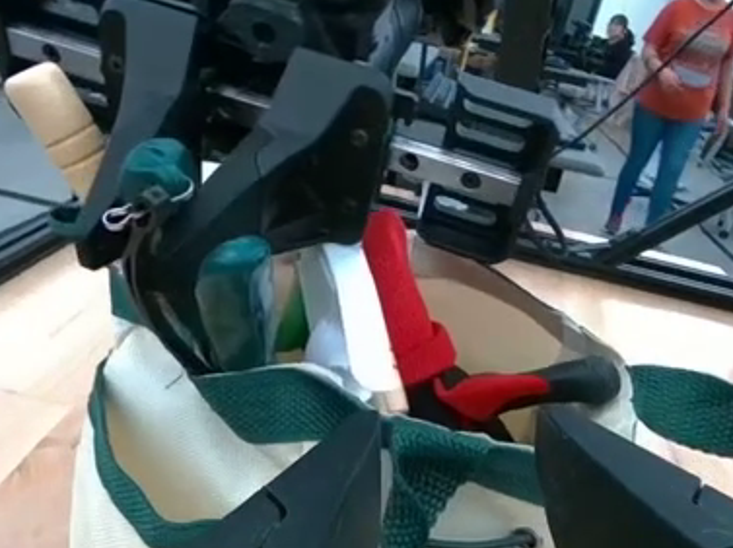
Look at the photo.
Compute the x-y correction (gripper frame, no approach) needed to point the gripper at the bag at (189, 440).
left by 68 millimeters, down by 36 millimeters

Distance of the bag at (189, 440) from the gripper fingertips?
96 millimeters

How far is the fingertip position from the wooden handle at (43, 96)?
151 millimeters

